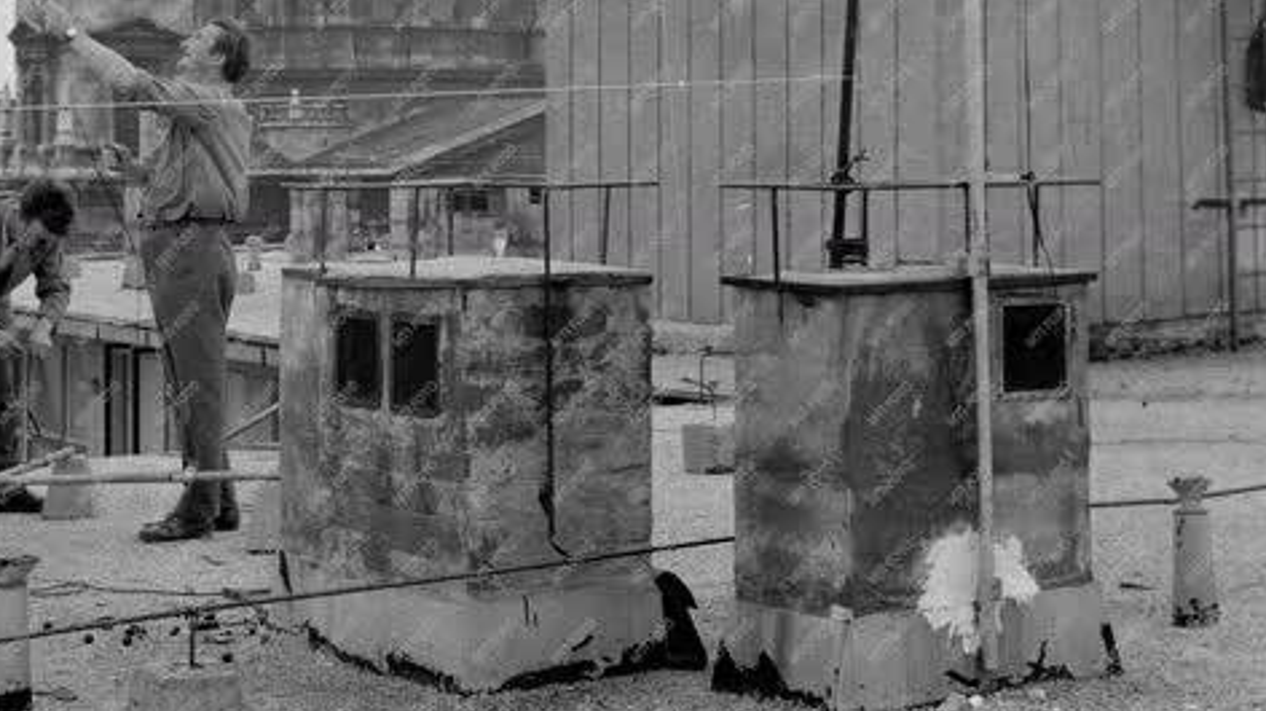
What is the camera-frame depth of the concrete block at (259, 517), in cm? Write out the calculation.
Edge pixels: (264, 482), (262, 554)
True span across the line of sight: about 38.5 cm
Apparent span = sqrt((264 - 262)^2 + (554 - 482)^2) = 72 px
Focal length: about 2200 px
Distance from the camera = focal length * true span / apparent span = 2200 * 38.5 / 72 = 1176.4 cm
